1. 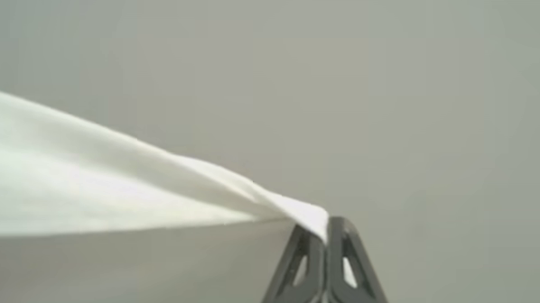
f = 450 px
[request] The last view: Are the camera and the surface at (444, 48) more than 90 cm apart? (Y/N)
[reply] N
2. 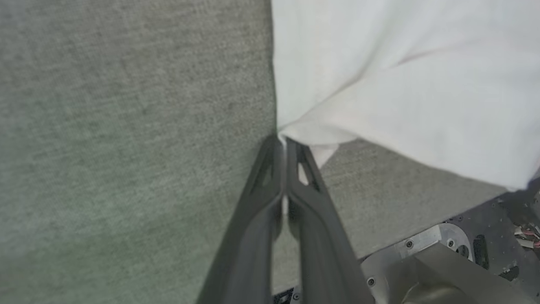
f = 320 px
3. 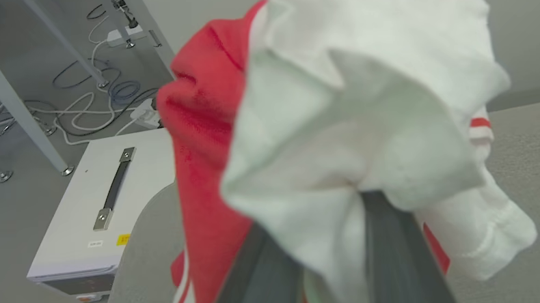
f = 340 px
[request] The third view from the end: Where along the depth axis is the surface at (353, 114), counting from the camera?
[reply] 43.9 cm
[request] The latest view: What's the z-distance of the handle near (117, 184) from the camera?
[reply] 80.2 cm
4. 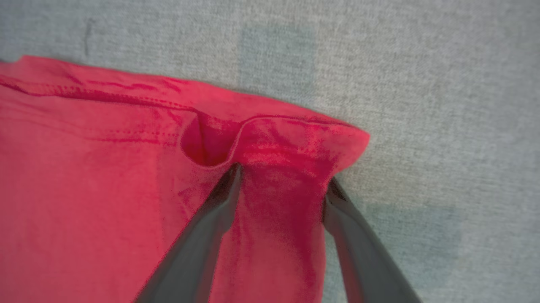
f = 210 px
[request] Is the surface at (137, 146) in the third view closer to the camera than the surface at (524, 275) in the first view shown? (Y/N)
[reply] N
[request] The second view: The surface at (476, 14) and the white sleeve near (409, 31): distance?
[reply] 3.0 cm
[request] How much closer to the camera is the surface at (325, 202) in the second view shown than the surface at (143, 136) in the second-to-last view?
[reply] 80.4 cm
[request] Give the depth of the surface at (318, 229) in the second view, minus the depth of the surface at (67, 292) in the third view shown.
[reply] -71.7 cm
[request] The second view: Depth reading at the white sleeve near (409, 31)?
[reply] 9.9 cm
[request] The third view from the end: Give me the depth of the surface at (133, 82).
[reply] 8.3 cm
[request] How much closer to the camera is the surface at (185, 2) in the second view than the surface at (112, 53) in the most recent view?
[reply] 2.6 cm
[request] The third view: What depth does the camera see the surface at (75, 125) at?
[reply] 126.4 cm
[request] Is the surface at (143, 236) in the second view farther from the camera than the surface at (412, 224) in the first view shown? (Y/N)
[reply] N
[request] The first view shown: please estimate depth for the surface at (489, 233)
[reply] 44.6 cm
